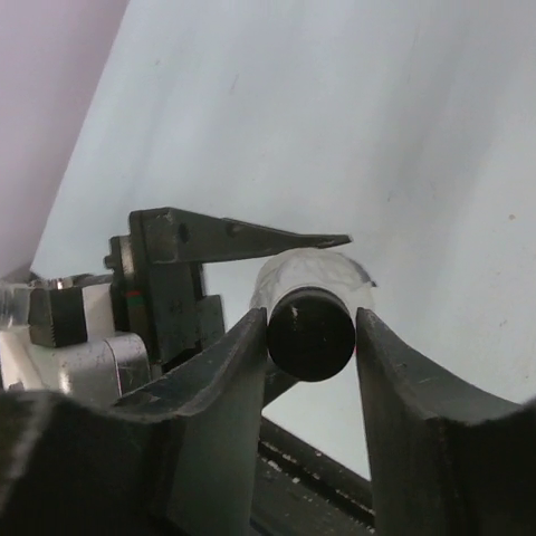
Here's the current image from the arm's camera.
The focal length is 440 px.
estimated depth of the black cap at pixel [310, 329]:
133 millimetres
